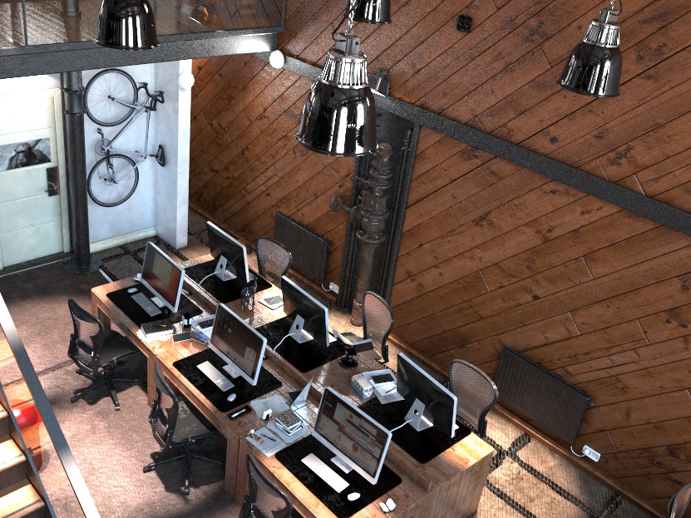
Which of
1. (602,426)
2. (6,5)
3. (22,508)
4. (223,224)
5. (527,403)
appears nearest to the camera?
(22,508)

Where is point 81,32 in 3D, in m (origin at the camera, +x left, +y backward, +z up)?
(2.59, -7.15, 2.23)

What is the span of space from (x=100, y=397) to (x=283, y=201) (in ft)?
11.8

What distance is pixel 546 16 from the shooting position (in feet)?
21.2

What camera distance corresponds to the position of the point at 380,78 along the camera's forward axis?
779 cm

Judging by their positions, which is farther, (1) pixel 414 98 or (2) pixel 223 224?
(2) pixel 223 224

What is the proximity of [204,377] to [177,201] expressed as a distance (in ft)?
12.4

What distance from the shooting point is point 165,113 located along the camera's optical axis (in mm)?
9551

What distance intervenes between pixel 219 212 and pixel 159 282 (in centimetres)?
345

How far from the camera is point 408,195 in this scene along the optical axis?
8198 mm

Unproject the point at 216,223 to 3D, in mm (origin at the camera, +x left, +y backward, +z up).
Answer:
(1931, -11014, 536)

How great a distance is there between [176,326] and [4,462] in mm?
2506

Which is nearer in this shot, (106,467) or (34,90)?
(106,467)

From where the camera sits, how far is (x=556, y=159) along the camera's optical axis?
677cm

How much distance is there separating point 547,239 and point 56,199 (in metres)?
6.16

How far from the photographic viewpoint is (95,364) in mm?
7108

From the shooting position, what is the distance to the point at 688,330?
633cm

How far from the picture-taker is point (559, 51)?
21.2 feet

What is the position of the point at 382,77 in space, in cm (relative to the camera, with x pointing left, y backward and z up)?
(-41, -797, 197)

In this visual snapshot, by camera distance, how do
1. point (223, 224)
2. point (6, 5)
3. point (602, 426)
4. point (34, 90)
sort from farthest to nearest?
point (223, 224)
point (34, 90)
point (602, 426)
point (6, 5)

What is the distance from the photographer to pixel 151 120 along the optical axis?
9756 millimetres

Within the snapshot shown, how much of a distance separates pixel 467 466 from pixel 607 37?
357 cm

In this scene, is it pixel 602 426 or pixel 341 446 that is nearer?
pixel 341 446
